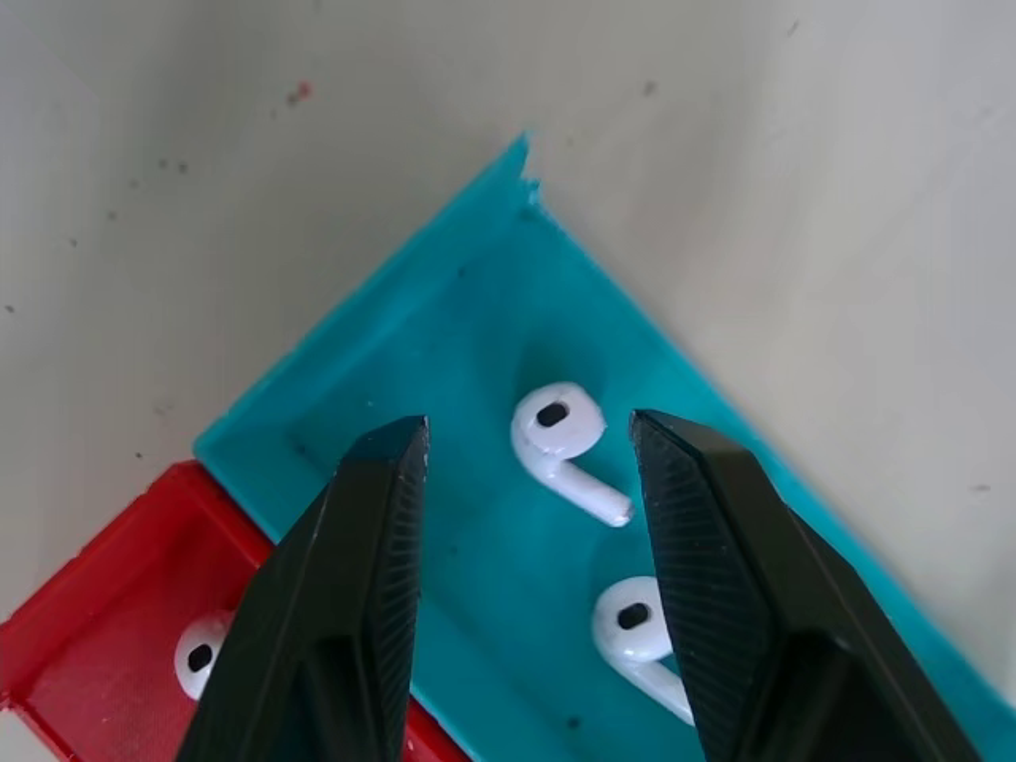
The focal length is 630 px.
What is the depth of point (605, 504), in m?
0.127
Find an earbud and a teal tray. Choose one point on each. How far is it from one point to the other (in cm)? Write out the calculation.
Earbud: at (559, 421), depth ≈ 12.6 cm
Teal tray: at (492, 308), depth ≈ 13.2 cm
Offset in the image plane ≈ 2.7 cm
Depth offset = 13.2 − 12.6 = 0.6 cm
Total distance = √(offset in the image plane² + depth offset²) = √(2.7² + 0.6²) = 2.8 cm
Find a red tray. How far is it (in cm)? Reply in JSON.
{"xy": [86, 665], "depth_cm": 13.2}
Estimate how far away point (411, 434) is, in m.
0.089
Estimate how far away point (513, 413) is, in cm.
13.3
